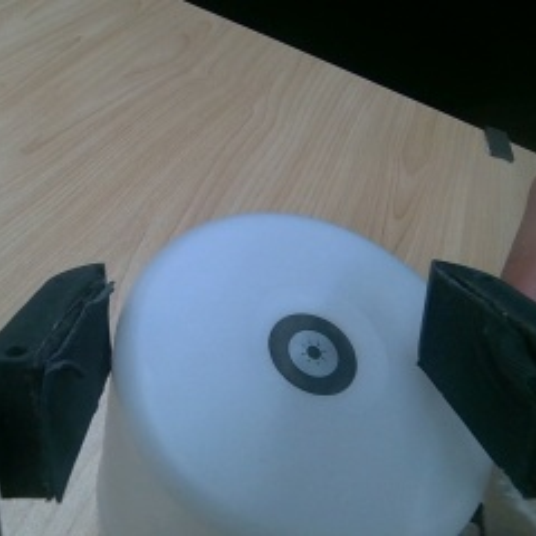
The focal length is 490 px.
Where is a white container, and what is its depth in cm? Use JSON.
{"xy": [289, 432], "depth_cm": 8.1}
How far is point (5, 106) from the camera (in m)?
0.32
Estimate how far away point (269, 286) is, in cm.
10.1
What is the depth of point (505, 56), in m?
0.47
